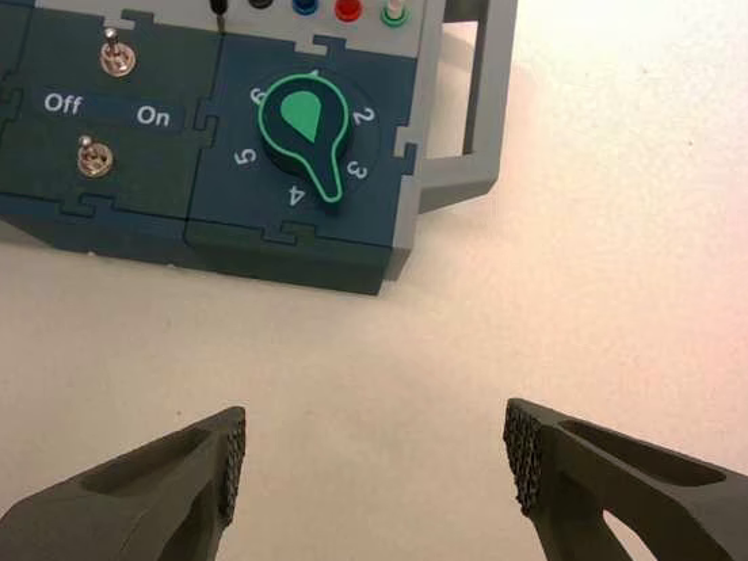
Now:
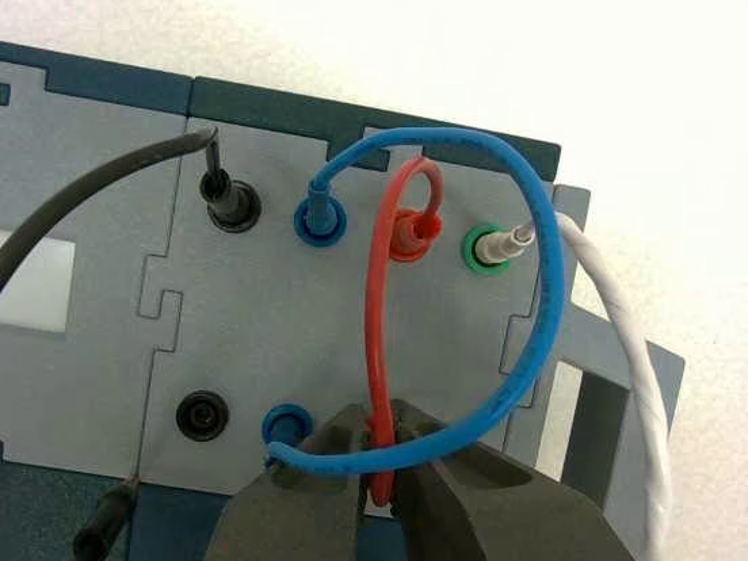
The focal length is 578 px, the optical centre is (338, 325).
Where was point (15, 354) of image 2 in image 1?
out of view
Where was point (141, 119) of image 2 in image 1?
out of view
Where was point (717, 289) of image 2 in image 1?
[584, 43]
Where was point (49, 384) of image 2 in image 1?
out of view
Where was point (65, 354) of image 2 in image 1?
out of view
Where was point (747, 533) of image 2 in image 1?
[632, 202]
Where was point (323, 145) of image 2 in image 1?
out of view
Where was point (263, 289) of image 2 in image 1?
out of view
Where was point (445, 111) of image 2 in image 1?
out of view
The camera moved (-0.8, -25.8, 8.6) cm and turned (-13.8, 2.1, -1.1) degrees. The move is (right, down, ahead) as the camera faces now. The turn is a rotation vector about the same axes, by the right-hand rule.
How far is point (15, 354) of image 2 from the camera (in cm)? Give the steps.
Match in image 1: out of view, so can't triangulate
Depth ~ 15.4 cm
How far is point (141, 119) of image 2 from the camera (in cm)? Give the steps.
Match in image 1: out of view, so can't triangulate
Depth ~ 15.0 cm
